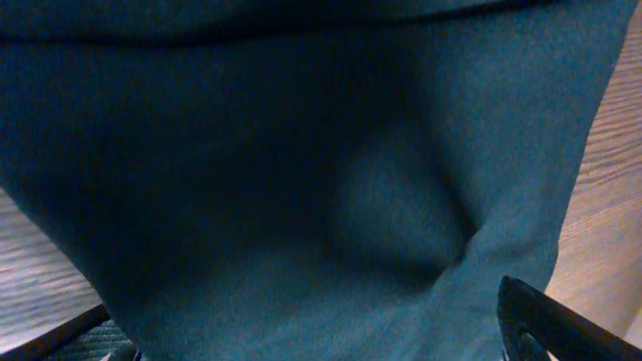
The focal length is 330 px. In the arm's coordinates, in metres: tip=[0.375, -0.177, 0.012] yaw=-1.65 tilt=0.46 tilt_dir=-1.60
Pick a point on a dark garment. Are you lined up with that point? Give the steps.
Dark garment: pixel (295, 181)
Spot straight below the gripper: (291, 259)
Gap right in the image ≈ 0.003 m
Gap up in the image ≈ 0.028 m
Image right, in the arm's axes = (cos(yaw), sin(yaw)) = (cos(-1.65), sin(-1.65)) = (-0.079, -0.997)
Image up, in the arm's axes = (-sin(yaw), cos(yaw)) = (0.997, -0.079)
Move = gap right * image right + gap up * image up = 0.003 * (-0.079, -0.997) + 0.028 * (0.997, -0.079) = (0.028, -0.005) m
Target = tip + move = (0.375, -0.177) + (0.028, -0.005) = (0.403, -0.182) m
Length of the move = sqrt(0.028^2 + (-0.005)^2) = 0.028 m
Lined up (within 0.02 m)? 0.028 >= 0.02, so no
